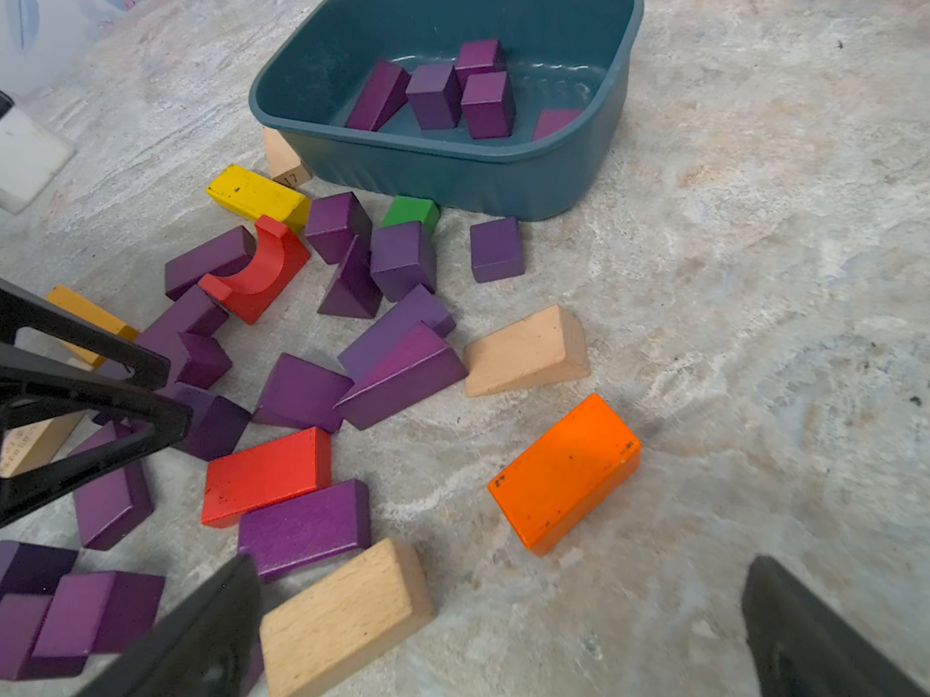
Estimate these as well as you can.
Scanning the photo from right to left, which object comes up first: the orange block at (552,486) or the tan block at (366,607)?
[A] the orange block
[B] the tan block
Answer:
A
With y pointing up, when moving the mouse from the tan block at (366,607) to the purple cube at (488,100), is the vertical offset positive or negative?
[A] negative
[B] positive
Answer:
B
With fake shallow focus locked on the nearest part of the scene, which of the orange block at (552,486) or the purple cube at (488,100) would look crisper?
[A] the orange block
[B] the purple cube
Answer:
A
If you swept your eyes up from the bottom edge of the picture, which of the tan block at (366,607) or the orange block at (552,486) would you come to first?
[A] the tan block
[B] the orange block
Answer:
A
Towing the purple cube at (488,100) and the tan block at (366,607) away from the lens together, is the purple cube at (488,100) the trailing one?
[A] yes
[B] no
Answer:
B
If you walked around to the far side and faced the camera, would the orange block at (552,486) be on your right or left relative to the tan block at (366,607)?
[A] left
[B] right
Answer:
A
